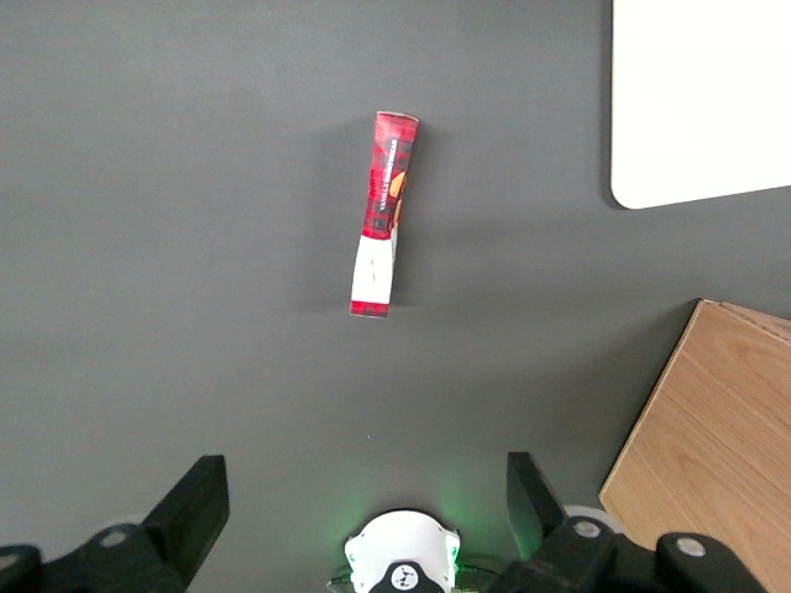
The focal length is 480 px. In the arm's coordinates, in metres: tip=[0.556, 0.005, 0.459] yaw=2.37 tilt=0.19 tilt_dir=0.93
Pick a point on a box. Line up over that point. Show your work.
Box: pixel (382, 213)
Where the gripper would land: (375, 236)
Offset right in the picture ≈ 0.008 m
Offset up in the picture ≈ 0.023 m
Picture right, in the arm's axes = (cos(yaw), sin(yaw)) = (cos(2.37), sin(2.37)) = (-0.717, 0.697)
Picture up, in the arm's axes = (-sin(yaw), cos(yaw)) = (-0.697, -0.717)
Move = offset right * picture right + offset up * picture up = 0.008 * (-0.717, 0.697) + 0.023 * (-0.697, -0.717) = (-0.022, -0.011) m
Goal = tip + move = (0.556, 0.005) + (-0.022, -0.011) = (0.534, -0.006) m
Length of the move = sqrt((-0.022)^2 + (-0.011)^2) = 0.025 m
Lined up to begin with (within 0.02 m)? 0.025 >= 0.02, so no
